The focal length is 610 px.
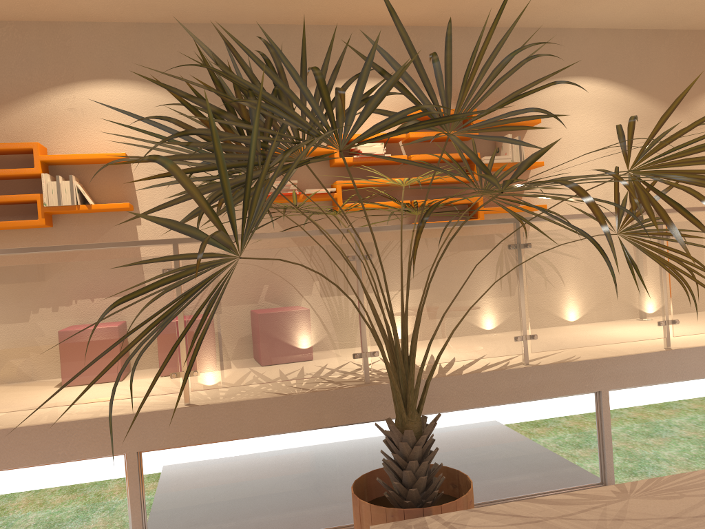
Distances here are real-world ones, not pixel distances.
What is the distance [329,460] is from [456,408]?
79 centimetres

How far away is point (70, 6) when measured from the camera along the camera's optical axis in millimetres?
4232

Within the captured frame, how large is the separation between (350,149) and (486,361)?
1.97 metres

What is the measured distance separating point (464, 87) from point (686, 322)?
8.53ft

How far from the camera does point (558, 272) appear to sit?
12.3ft

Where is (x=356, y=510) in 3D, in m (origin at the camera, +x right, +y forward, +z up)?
(0.02, 2.81, -1.13)

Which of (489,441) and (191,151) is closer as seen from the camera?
(191,151)

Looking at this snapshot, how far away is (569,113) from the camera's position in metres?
5.35

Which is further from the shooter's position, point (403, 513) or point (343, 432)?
point (343, 432)

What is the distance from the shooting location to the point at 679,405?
3937 mm

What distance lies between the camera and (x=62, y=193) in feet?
13.9

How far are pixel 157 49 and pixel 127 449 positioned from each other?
2.97 metres

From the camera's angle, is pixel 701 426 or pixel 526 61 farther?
pixel 701 426

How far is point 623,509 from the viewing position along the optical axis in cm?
244

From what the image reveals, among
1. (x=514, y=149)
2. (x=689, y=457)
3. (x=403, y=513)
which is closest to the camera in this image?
(x=403, y=513)

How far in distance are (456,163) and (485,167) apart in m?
1.79

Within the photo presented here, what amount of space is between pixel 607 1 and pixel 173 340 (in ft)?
13.7

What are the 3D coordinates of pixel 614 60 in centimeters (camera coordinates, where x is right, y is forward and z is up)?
(234, 545, 182)

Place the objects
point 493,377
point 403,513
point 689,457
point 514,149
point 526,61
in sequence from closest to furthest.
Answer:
point 526,61 < point 403,513 < point 493,377 < point 689,457 < point 514,149

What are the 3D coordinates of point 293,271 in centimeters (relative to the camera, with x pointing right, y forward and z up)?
(-33, 339, -4)

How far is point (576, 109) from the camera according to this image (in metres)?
5.37

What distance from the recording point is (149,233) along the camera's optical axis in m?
4.59

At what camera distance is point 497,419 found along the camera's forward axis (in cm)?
366
